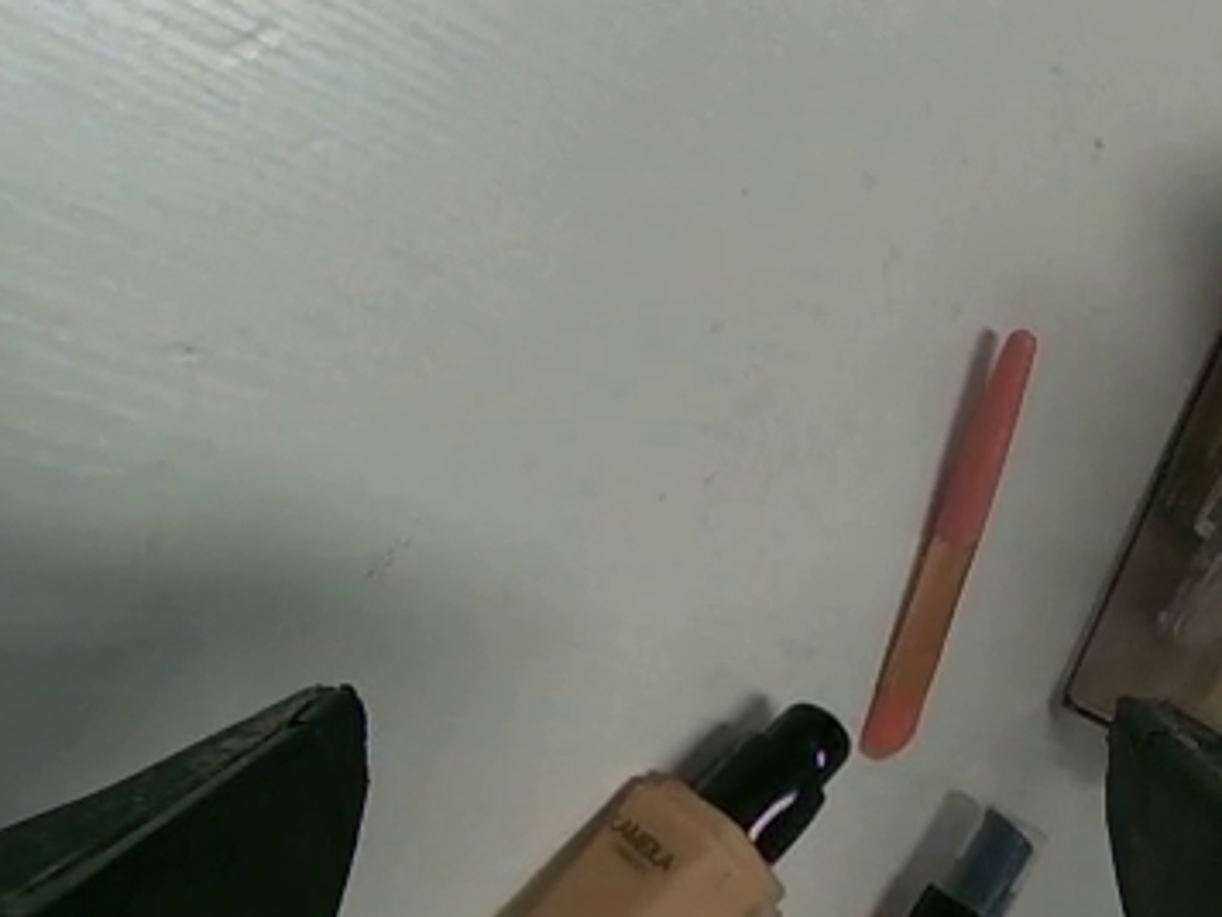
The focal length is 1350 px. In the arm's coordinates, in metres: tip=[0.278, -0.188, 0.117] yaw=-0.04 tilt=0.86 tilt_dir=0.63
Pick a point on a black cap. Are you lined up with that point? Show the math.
Black cap: pixel (770, 781)
Where the gripper would land if it went straight down: (332, 493)
Offset right in the picture ≈ 0.075 m
Offset up in the picture ≈ -0.074 m
Picture right, in the arm's axes = (cos(yaw), sin(yaw)) = (cos(-0.04), sin(-0.04)) = (0.999, -0.040)
Picture up, in the arm's axes = (-sin(yaw), cos(yaw)) = (0.040, 0.999)
Move = offset right × picture right + offset up × picture up = 0.075 × (0.999, -0.040) + (-0.074) × (0.040, 0.999) = (0.072, -0.077) m
Target = tip + move = (0.278, -0.188) + (0.072, -0.077) = (0.350, -0.265) m
Distance to move = √(0.072² + (-0.077)²) = 0.105 m
Lined up (within 0.02 m)? 0.105 ≥ 0.02, so no
